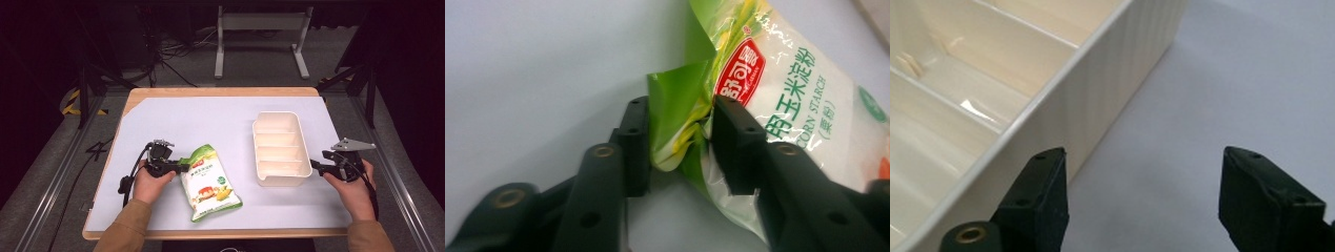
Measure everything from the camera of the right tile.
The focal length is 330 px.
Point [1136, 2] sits 0.127 m from the camera.
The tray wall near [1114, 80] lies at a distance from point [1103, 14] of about 0.062 m.
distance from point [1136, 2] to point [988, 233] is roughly 0.099 m
